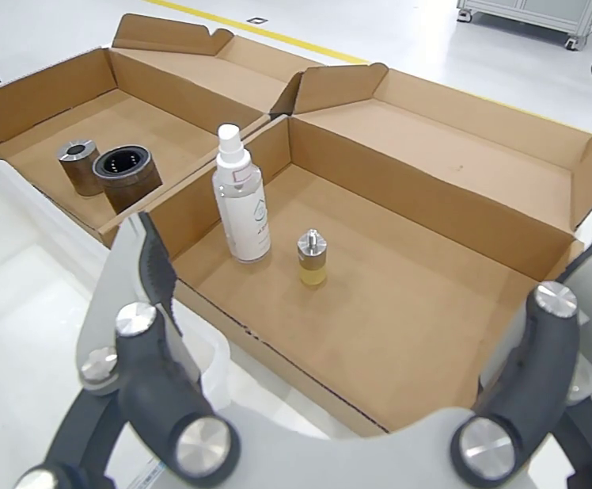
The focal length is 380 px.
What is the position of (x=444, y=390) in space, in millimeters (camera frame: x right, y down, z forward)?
(112, 113, 293)

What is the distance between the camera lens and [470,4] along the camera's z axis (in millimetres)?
2186

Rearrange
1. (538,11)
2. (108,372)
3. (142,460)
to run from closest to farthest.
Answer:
(108,372)
(142,460)
(538,11)

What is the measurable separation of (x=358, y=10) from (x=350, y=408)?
2.914m

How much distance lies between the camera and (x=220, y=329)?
0.329 meters

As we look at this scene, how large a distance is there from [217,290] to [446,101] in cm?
40.7

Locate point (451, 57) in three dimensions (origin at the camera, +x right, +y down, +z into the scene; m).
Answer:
(0.879, -1.081, 1.968)

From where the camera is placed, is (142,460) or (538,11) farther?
(538,11)

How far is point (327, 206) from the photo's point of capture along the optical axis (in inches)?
16.59

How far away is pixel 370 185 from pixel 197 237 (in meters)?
0.186

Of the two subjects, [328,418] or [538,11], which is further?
[538,11]

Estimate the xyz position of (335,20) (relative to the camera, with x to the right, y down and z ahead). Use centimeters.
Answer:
(23.1, -151.7, 238.4)

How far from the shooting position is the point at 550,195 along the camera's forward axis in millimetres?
357

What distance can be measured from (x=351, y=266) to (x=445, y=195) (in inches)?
4.58

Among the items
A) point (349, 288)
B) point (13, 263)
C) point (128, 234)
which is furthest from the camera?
point (13, 263)

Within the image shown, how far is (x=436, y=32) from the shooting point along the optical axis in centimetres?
222.6

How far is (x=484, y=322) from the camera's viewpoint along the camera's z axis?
1.060 ft

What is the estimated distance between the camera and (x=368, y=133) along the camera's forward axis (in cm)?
41.4

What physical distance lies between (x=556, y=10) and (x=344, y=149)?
2488mm

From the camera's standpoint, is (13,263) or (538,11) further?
(538,11)

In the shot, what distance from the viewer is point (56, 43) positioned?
2.224 meters

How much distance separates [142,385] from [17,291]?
37.7 cm

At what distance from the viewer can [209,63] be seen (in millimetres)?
619
